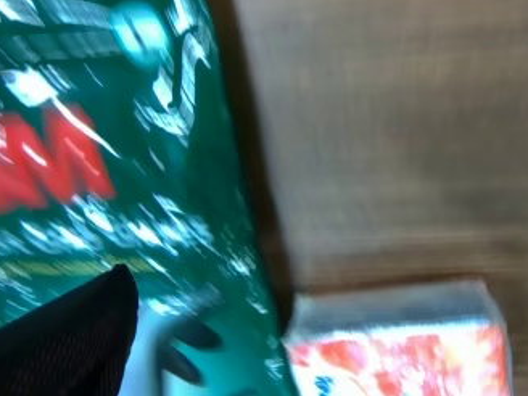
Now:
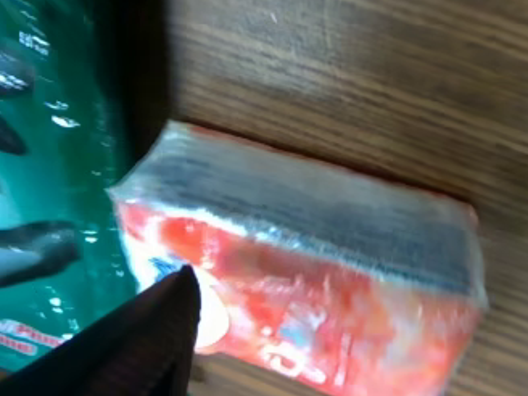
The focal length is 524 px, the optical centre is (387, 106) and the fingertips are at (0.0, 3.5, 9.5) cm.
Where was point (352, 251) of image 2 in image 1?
[423, 320]
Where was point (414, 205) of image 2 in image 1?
[447, 288]
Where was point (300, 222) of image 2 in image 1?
[390, 318]
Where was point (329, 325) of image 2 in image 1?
[427, 376]
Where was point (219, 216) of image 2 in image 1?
[348, 332]
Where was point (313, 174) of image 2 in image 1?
[387, 294]
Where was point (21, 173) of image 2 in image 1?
[219, 362]
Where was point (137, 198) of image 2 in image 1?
[299, 339]
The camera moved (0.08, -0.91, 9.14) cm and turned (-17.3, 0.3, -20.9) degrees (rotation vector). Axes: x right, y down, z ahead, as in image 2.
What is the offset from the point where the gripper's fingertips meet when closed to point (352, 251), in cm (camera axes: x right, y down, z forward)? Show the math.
In image 1: (423, 320)
Lens distortion: small
Without the rotation = (423, 320) rotated by (17.3, -0.3, 20.9) degrees = (372, 153)
Shift in y = 153 - 251 = -98 px
Pixels from centre = 153 - 106 = 47 px
Depth = (focal length * move down - pixels from centre * move ahead) / shift = (524 * (-0.91) - 47 * 9.14) / (-98) = (-476.84 - 429.58) / (-98) = -906.42 / (-98) = 9.2 cm
Right of the camera = (x - centre x) * depth / focal length = (352 - 387) * 9.2 / 524 = -0.6 cm
Down from the camera = (y - centre y) * depth / focal length = (251 - 106) * 9.2 / 524 = 2.5 cm
From the fingertips = (right, down, depth) - fingertips = (-0.6, 2.5, 9.2) - (0.0, 3.5, 9.5) = (-0.6, -1.0, -0.3) cm
Would closing now pinch that exact spot? yes
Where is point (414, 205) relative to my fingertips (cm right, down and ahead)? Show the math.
In image 1: (447, 288)
Lens distortion: small
Without the rotation = (447, 288) rotated by (17.3, -0.3, 20.9) degrees = (404, 134)
Shift in y = 134 - 205 = -71 px
Pixels from centre = 134 - 106 = 28 px
Depth = (focal length * move down - pixels from centre * move ahead) / shift = (524 * (-0.91) - 28 * 9.14) / (-71) = (-476.84 - 255.92) / (-71) = -732.76 / (-71) = 10.3 cm
Right of the camera = (x - centre x) * depth / focal length = (414 - 387) * 10.3 / 524 = 0.5 cm
Down from the camera = (y - centre y) * depth / focal length = (205 - 106) * 10.3 / 524 = 1.9 cm
From the fingertips = (right, down, depth) - fingertips = (0.5, 1.9, 10.3) - (0.0, 3.5, 9.5) = (0.5, -1.6, 0.8) cm
Would closing now pinch that exact spot? maybe
